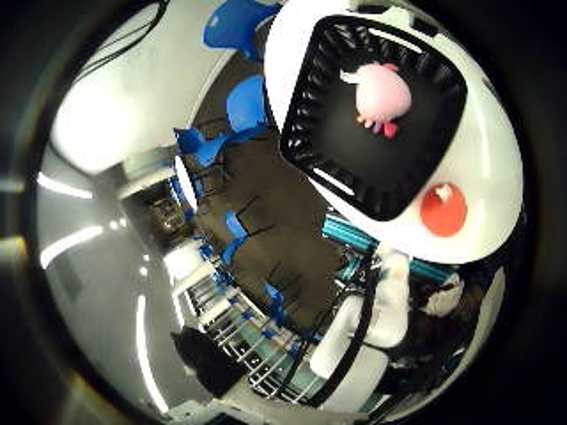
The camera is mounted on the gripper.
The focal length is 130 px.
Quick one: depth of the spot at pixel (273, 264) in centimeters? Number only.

258

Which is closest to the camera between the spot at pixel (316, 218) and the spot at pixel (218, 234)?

spot at pixel (316, 218)

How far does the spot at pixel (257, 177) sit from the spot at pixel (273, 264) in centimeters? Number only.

174

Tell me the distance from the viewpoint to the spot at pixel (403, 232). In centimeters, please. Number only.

29

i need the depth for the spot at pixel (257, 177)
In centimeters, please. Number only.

182

